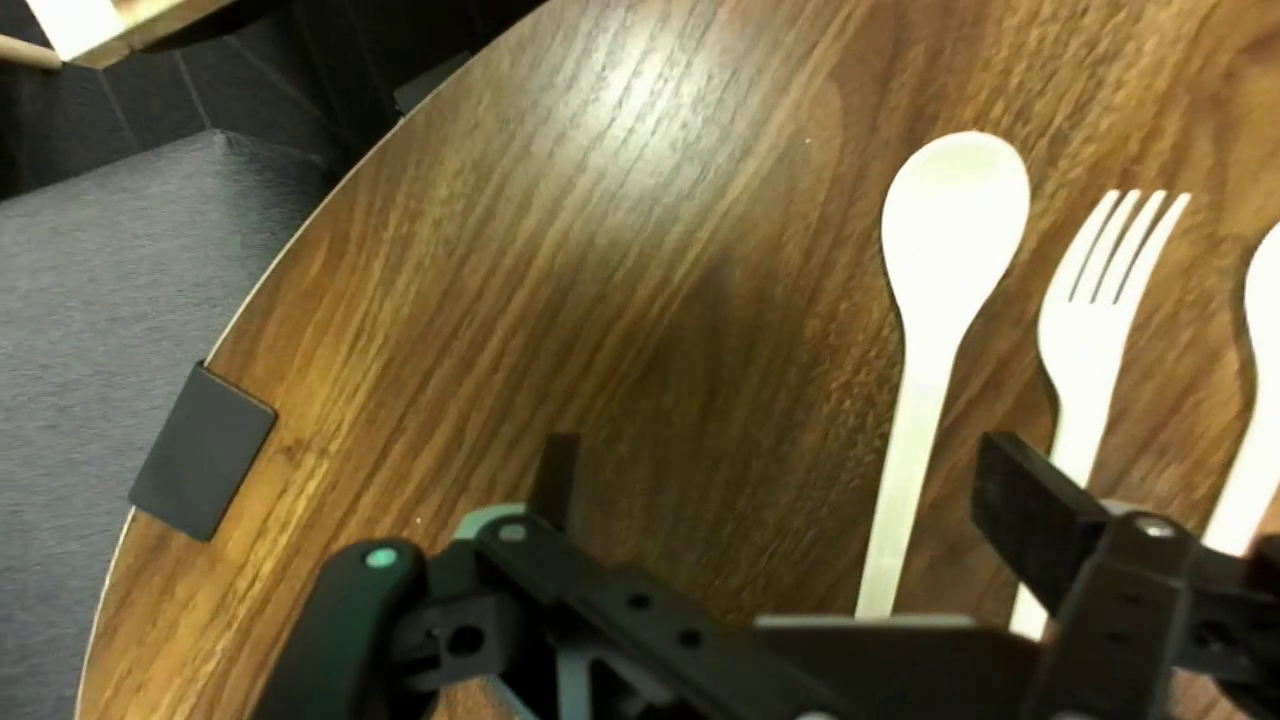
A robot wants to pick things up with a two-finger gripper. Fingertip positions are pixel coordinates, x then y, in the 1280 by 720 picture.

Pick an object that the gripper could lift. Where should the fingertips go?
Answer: [[855, 372], [977, 384]]

